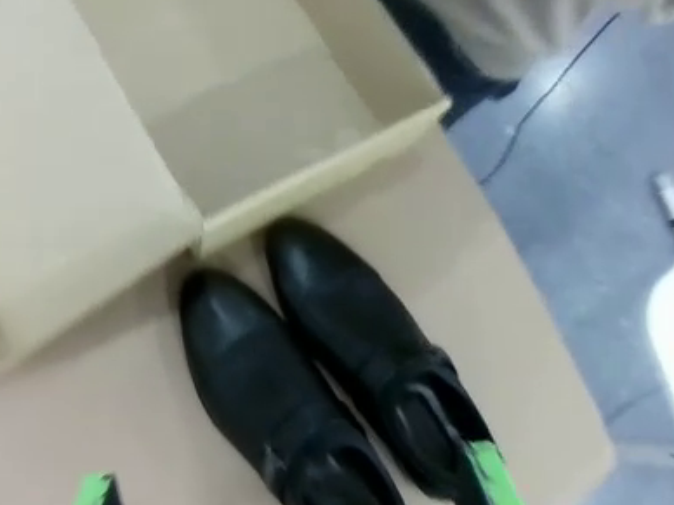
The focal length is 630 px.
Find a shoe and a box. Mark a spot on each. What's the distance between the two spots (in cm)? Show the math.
Shoe: pixel (264, 394), depth ≈ 44.8 cm
Box: pixel (132, 58), depth ≈ 53.9 cm
Offset across the image ≈ 30.6 cm
Depth offset = 53.9 − 44.8 = 9.1 cm
Distance = √(offset across the image² + depth offset²) = √(30.6² + 9.1²) = 31.9 cm
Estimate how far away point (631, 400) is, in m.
1.569
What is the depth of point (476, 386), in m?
0.546
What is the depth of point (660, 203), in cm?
170.4
